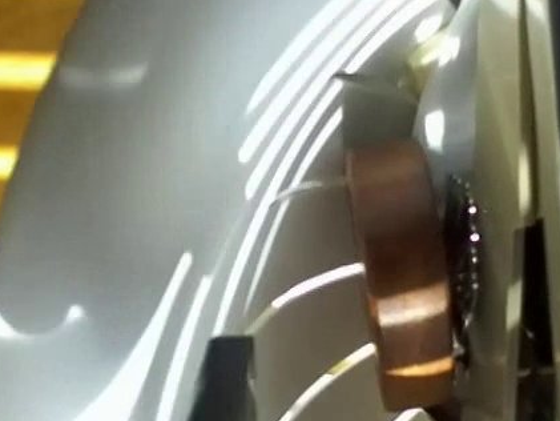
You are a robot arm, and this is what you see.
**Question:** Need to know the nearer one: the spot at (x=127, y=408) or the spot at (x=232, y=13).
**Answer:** The spot at (x=232, y=13)

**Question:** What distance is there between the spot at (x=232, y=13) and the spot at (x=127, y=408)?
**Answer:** 6.1 cm

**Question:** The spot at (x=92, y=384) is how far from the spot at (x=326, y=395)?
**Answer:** 10.5 cm

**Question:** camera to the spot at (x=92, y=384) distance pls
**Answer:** 14.0 cm

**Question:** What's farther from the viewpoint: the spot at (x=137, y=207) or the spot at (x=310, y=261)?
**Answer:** The spot at (x=310, y=261)

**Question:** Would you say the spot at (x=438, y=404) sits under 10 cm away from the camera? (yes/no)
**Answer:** No

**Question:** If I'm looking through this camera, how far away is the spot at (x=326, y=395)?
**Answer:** 23.6 cm

